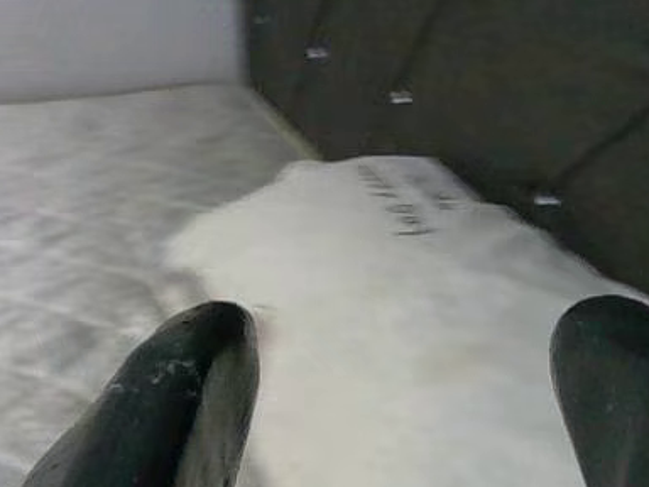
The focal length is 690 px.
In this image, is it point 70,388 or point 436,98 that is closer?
point 70,388

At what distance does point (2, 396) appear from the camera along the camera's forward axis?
652mm

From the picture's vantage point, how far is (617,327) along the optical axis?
91 millimetres

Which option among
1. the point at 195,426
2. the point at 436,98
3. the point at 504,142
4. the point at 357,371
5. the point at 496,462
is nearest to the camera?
the point at 195,426

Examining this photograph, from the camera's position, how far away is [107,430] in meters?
0.065

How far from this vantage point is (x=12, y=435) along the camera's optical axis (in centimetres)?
60.9

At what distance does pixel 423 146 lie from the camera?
0.799 meters

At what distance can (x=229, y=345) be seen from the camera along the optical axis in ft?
0.283

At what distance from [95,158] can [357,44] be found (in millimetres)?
476

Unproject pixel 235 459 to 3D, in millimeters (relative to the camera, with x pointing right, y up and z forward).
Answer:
(-12, -30, 95)

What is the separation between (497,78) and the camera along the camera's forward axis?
0.651 m

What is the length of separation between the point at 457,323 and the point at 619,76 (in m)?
0.229

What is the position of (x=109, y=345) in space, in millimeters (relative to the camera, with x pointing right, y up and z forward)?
(-223, -107, 721)

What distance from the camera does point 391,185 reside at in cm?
63.8

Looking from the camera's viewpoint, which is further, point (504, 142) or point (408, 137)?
point (408, 137)

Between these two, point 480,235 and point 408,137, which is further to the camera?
point 408,137

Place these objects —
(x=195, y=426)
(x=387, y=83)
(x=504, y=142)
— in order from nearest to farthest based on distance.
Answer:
(x=195, y=426) < (x=504, y=142) < (x=387, y=83)

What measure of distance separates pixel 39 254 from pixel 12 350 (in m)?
0.193

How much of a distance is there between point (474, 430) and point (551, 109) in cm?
31.5

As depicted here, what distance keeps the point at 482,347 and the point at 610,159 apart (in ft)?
0.673

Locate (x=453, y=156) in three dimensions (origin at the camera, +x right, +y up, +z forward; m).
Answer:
(0.141, 0.094, 0.745)

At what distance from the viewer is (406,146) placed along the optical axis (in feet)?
2.748

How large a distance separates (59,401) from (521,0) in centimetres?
55.5
